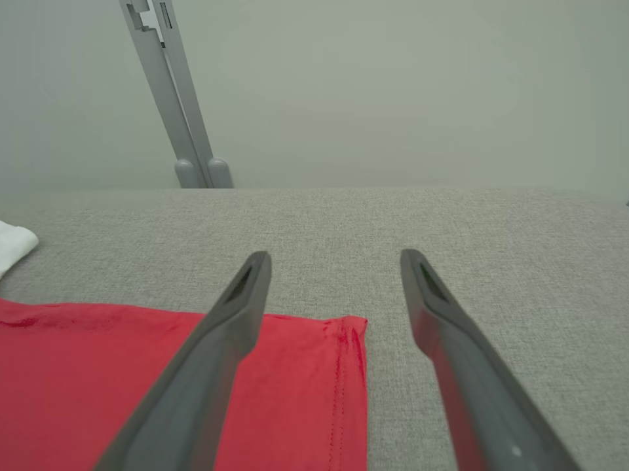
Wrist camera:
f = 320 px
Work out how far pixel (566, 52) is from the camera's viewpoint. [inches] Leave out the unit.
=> 19.8
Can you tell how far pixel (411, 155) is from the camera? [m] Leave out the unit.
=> 0.631
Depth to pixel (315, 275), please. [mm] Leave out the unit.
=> 238
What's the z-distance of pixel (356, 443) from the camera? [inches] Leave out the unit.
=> 6.1
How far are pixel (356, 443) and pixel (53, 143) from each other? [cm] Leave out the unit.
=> 76.5
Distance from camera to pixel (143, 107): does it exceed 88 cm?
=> nope
